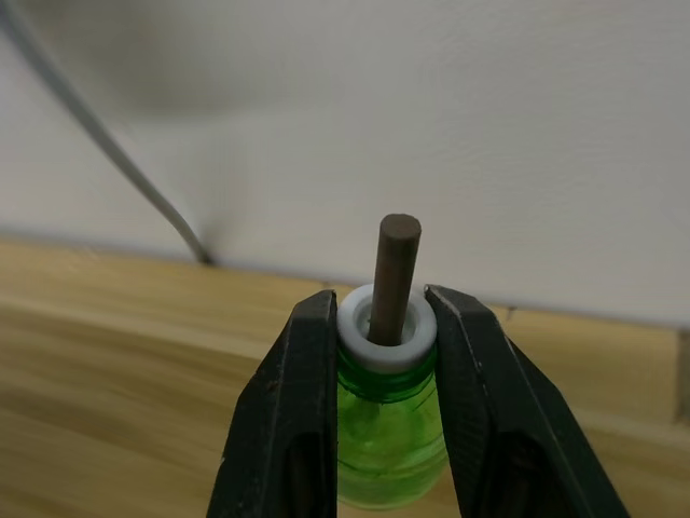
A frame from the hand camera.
From the green liquid bottle seen at column 385, row 433 to the brown wick seen at column 397, row 270 it is 1.5 inches.
The point at column 583, row 59 is at a depth of 5.3 inches.
The depth of the green liquid bottle seen at column 385, row 433 is 3.5 inches.
The point at column 518, row 69 lies at roughly 5.6 inches from the camera.
The range from the camera to the brown wick seen at column 397, row 270 is 3.0 inches.
Of the point at column 539, row 157 and the point at column 404, row 335, the shallower in depth is the point at column 404, row 335.
From the lens, the point at column 370, row 384 is about 3.3 inches away.
